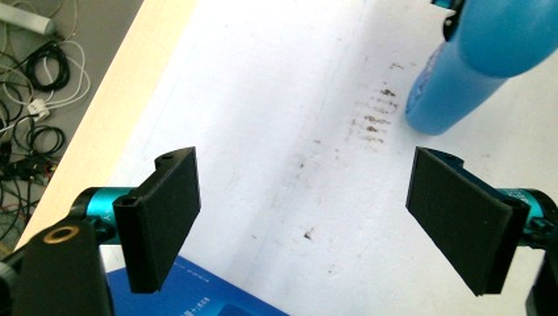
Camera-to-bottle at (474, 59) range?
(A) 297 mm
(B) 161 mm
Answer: B
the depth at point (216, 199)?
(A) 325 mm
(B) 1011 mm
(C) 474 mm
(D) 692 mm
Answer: A
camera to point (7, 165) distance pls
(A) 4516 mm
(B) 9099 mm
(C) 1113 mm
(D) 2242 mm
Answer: C
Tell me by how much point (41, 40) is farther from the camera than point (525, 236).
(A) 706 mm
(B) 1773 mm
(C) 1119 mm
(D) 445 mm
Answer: C
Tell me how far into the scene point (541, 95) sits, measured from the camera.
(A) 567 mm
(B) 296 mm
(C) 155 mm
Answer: B
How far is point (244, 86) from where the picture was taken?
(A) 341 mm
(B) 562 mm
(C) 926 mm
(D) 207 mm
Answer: A
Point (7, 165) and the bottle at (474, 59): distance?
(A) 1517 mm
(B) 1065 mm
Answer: A
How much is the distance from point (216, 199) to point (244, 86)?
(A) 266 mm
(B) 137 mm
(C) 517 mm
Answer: B
